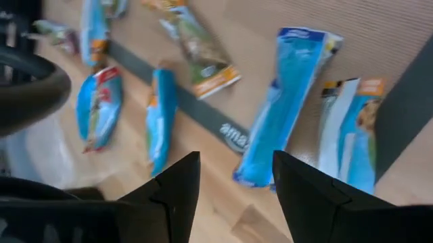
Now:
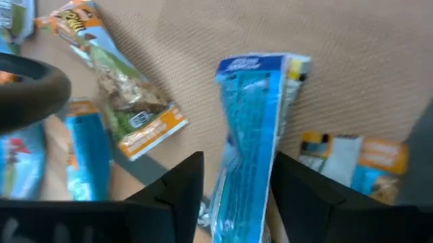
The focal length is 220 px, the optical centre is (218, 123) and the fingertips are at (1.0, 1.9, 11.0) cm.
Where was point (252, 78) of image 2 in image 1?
[302, 44]
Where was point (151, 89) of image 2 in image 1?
[218, 51]
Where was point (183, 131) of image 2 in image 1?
[236, 84]
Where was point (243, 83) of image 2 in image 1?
[296, 46]
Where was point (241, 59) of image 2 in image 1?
[296, 30]
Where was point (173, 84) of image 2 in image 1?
[233, 50]
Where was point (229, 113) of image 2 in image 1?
[281, 65]
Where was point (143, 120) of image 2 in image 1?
[210, 72]
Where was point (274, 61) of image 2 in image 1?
[319, 35]
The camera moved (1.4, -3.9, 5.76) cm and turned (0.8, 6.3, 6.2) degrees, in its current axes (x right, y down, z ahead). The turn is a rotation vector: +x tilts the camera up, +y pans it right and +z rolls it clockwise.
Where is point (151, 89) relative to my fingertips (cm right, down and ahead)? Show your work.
Match in image 1: (218, 51)
Lens distortion: small
Corrected for the turn = (218, 51) rotated by (-0.8, -6.3, -6.2) degrees = (186, 56)
Disparity in x = 186 - 151 = 35 px
Pixels from centre = 186 - 218 = -32 px
Depth = (focal length · move right - pixels from centre · move ahead) / disparity = (220 · 1.4 - (-32) · 5.76) / 35 = (308 - (-184.32)) / 35 = 492.32 / 35 = 14.1 cm
Right of the camera = (x - centre x) · depth / focal length = (151 - 218) · 14.1 / 220 = -4.3 cm
Down from the camera = (y - centre y) · depth / focal length = (89 - 123) · 14.1 / 220 = -2.2 cm
From the fingertips = (right, down, depth) - fingertips = (-4.3, -2.2, 14.1) - (1.0, 1.9, 11.0) = (-5.3, -4.1, 3.1) cm
If I closed now, would that point be between the fingertips? no
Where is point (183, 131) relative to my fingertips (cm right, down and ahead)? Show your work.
Match in image 1: (236, 84)
Lens distortion: small
Corrected for the turn = (236, 84) rotated by (-0.8, -6.3, -6.2) degrees = (208, 87)
Disparity in y = 87 - 131 = -44 px
Pixels from centre = 87 - 123 = -36 px
Depth = (focal length · move down - pixels from centre · move ahead) / disparity = (220 · (-3.9) - (-36) · 5.76) / (-44) = (-858 - (-207.36)) / (-44) = -650.64 / (-44) = 14.8 cm
Right of the camera = (x - centre x) · depth / focal length = (183 - 218) · 14.8 / 220 = -2.4 cm
Down from the camera = (y - centre y) · depth / focal length = (131 - 123) · 14.8 / 220 = 0.5 cm
From the fingertips = (right, down, depth) - fingertips = (-2.4, 0.5, 14.8) - (1.0, 1.9, 11.0) = (-3.4, -1.4, 3.8) cm
If I closed now, would that point be between the fingertips? no
